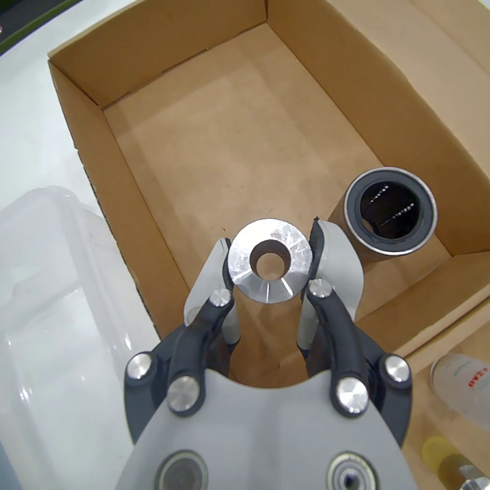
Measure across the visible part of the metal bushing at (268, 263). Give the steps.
Physical size ≈ 4.0 cm
Edge pixels: (261, 302), (277, 219)
Size in the image = √((277 - 261)² + (302 - 219)²) = 85 px
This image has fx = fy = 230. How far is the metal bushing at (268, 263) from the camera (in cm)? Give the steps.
Depth = focal length · physical size / size in the image = 230 · 4.0 / 85 = 10.8 cm
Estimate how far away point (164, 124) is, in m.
0.220
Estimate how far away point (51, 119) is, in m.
0.236
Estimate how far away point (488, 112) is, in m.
0.167
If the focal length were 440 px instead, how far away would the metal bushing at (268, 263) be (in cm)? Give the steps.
Depth = focal length · physical size / size in the image = 440 · 4.0 / 85 = 20.7 cm
